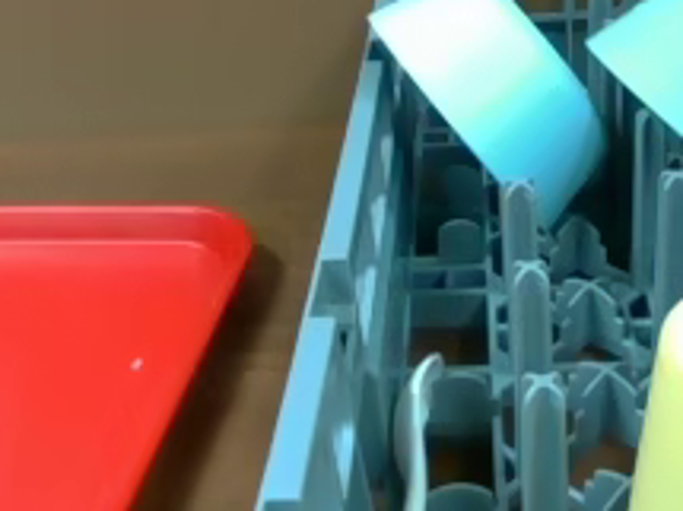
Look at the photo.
Q: I want to know how far the surface at <131, 65> is from the camera.
A: approx. 63.1 cm
Q: Kindly provide the distance between the surface at <14, 252> and the surface at <131, 65>.
A: approx. 15.3 cm
Q: What distance separates the surface at <14, 252> from the camera?
A: approx. 53.8 cm
Q: Length of the straight line joining the surface at <77, 274> and the surface at <93, 141>?
A: approx. 16.8 cm
